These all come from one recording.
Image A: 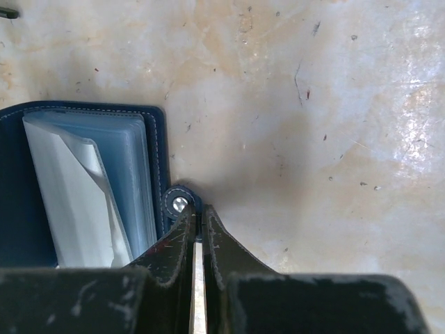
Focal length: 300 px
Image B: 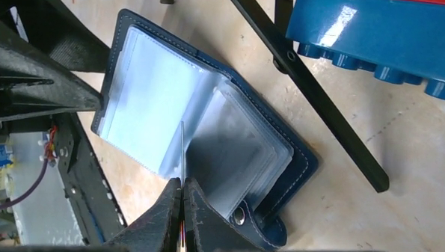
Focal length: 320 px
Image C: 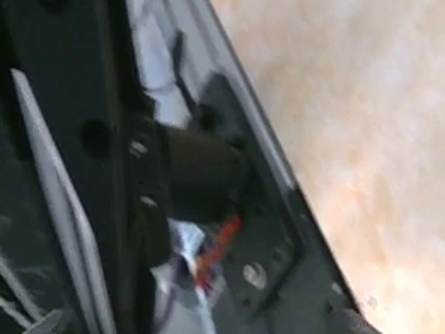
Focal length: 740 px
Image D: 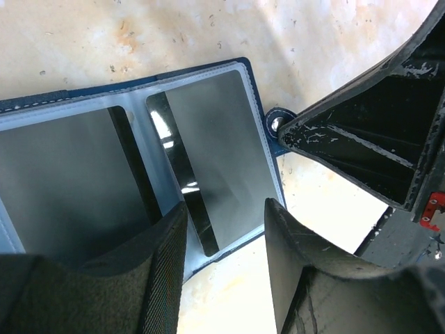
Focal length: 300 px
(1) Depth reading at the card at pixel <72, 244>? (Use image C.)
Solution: approximately 6.5in
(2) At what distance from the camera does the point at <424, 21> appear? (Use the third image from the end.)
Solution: approximately 3.9in
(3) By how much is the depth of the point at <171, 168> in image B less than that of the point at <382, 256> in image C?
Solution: 5.4in
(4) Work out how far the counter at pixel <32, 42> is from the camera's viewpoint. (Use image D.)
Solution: approximately 4.9in
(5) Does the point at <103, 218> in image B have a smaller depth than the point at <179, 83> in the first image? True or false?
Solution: false
